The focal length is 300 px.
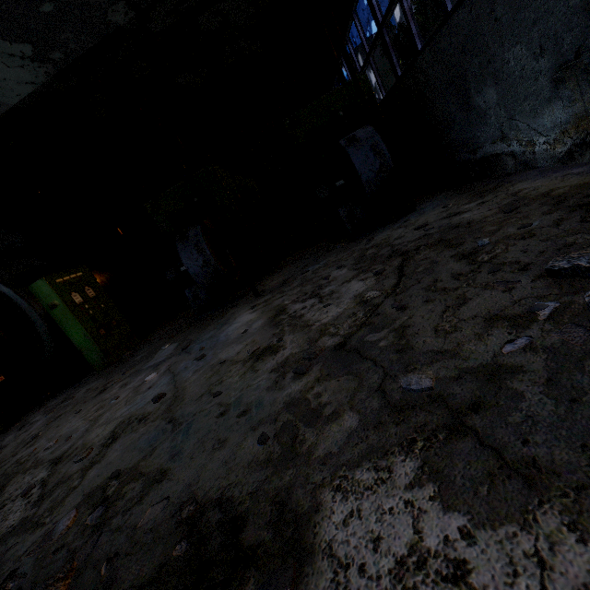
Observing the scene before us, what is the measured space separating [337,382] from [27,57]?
9.93 meters

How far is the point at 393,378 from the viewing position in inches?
74.2

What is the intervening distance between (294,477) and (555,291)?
1951 millimetres

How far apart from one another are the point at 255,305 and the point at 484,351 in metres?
4.02

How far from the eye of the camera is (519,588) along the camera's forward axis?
2.77 feet

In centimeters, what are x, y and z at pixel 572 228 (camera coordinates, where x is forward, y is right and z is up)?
(245, 230, 56)

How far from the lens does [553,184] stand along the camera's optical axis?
11.6ft

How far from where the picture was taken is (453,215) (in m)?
4.43

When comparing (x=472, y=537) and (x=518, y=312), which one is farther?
(x=518, y=312)

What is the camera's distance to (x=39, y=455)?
3869 mm

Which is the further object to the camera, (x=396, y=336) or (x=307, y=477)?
(x=396, y=336)

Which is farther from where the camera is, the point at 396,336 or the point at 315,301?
the point at 315,301

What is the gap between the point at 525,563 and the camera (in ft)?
2.90

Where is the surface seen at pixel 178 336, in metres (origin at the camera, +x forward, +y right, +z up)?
(6.39, -2.53, -0.89)

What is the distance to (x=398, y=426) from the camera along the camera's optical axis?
1.54m

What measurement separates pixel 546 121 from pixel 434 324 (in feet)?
12.7

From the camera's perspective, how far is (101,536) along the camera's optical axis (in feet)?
6.24

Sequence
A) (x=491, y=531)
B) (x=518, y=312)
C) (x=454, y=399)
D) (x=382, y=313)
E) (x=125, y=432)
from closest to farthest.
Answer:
1. (x=491, y=531)
2. (x=454, y=399)
3. (x=518, y=312)
4. (x=382, y=313)
5. (x=125, y=432)

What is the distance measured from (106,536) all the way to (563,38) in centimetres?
620

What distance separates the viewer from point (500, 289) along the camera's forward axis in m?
2.17

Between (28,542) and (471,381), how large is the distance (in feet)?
11.0

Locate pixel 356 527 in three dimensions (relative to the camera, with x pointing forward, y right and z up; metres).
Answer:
(1.20, 0.25, -0.95)

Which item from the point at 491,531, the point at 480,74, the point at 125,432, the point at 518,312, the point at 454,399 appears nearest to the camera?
the point at 491,531
